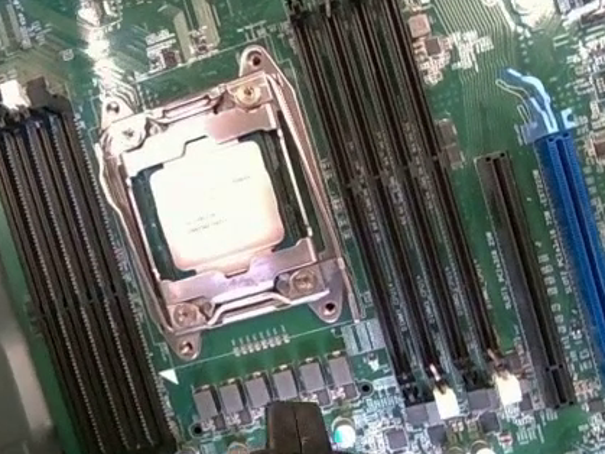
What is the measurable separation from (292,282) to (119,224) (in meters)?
0.07

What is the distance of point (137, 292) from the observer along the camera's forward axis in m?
0.21

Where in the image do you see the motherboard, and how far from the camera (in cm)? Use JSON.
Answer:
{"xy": [423, 113], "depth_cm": 20.1}

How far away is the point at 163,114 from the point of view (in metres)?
0.21

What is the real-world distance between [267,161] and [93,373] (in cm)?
10.5

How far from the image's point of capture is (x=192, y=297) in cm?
20.4

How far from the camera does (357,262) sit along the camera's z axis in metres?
0.21

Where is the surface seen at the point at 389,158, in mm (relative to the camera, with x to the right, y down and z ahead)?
(30, -24, 203)

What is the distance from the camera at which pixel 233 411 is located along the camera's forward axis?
20.6 centimetres

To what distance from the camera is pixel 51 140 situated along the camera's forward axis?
210 mm

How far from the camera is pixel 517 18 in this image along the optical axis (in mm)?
204

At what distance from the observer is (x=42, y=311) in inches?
8.35

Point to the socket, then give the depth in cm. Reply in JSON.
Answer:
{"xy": [221, 207], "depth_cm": 20.3}

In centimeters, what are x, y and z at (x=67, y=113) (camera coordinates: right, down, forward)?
(-8.8, -4.2, 20.7)

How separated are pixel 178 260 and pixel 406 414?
9.6 cm

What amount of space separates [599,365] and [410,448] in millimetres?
71
